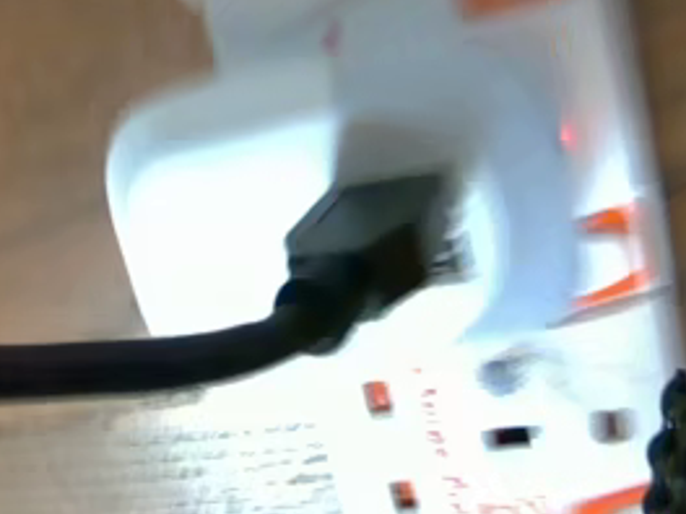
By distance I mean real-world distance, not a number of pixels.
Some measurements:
A straight line from the spot at pixel 55,325 to the spot at pixel 596,434 would be twelve centimetres long.
The camera sees the spot at pixel 29,118 at a depth of eighteen centimetres.
The distance from the camera to the spot at pixel 596,434 exceeds that to the spot at pixel 120,180 by four centimetres.
The z-distance from the camera to the spot at pixel 443,429 is seventeen centimetres.
